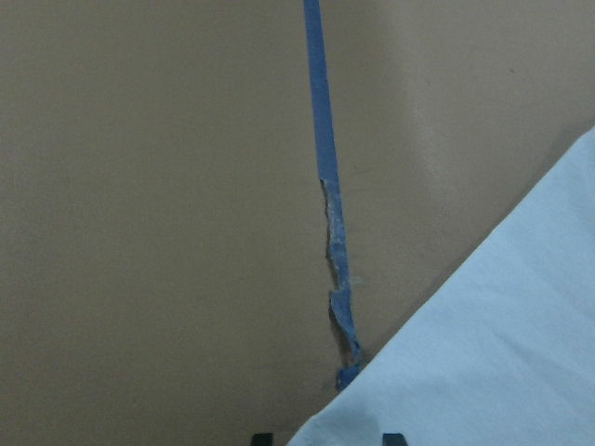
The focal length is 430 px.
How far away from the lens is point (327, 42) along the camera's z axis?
26.0cm

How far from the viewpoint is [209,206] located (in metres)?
0.200

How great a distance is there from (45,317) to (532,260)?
8.37 inches

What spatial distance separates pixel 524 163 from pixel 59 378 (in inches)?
9.42

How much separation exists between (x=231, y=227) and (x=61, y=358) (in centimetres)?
8.4

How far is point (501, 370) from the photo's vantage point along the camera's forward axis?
0.578ft

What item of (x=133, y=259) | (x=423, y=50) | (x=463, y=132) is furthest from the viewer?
(x=423, y=50)

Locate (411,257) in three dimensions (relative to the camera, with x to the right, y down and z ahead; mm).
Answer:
(52, 15, 198)

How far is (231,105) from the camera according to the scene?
0.755ft

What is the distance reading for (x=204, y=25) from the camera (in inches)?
10.12

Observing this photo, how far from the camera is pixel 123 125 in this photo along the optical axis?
217 millimetres

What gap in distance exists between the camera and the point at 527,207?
8.46 inches

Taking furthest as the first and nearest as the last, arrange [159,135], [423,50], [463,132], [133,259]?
[423,50], [463,132], [159,135], [133,259]

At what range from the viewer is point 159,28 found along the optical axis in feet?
0.828

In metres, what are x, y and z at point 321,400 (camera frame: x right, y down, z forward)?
(0.009, 0.067, 0.166)

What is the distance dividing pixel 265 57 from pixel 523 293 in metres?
0.184

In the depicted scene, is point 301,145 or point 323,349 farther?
point 301,145

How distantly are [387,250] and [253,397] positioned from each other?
86mm

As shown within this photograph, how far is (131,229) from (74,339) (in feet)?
0.165

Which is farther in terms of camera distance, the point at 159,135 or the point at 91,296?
the point at 159,135

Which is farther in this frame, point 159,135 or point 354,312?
point 159,135

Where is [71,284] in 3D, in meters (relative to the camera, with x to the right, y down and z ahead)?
(-0.093, 0.024, 0.177)

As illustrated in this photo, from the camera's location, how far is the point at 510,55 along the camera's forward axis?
271 mm
